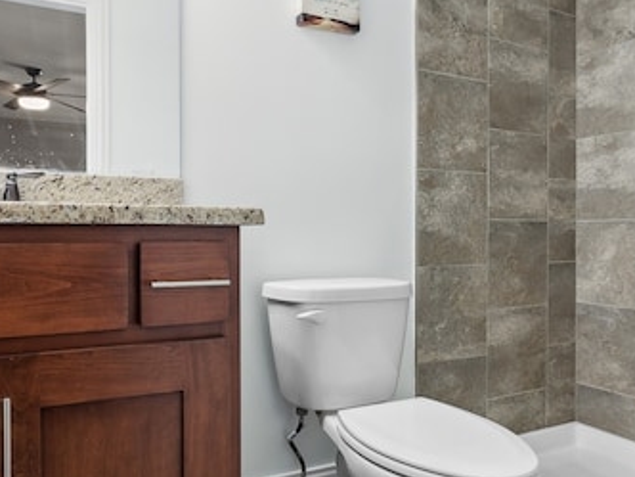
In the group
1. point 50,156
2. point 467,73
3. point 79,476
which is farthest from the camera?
point 467,73

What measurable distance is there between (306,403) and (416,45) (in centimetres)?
127

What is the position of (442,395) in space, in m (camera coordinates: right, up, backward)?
(0.45, -0.56, -2.01)

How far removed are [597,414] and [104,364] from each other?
6.89ft

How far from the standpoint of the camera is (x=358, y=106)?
187 centimetres

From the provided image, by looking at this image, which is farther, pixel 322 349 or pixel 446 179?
pixel 446 179

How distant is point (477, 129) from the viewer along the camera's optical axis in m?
2.08

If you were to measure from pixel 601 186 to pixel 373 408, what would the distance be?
1437 millimetres

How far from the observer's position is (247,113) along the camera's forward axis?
1677 millimetres

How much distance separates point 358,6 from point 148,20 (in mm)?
705

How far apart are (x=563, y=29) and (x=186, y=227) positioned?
6.59ft

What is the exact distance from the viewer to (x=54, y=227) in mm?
876

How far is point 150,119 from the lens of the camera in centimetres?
153

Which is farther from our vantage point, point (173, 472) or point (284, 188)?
point (284, 188)

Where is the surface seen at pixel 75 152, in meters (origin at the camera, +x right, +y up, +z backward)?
(-0.66, 0.23, -1.45)

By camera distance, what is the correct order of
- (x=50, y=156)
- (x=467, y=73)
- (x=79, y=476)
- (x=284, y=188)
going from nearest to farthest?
(x=79, y=476)
(x=50, y=156)
(x=284, y=188)
(x=467, y=73)

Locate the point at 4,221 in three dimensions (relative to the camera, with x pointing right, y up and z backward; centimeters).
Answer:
(-49, 3, -83)

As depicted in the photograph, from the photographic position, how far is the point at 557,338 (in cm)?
233

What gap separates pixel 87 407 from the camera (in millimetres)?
907

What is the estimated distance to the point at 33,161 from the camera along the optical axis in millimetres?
1401

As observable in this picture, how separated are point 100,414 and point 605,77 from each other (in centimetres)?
223

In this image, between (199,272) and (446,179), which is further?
(446,179)

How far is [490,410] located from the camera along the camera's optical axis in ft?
7.01
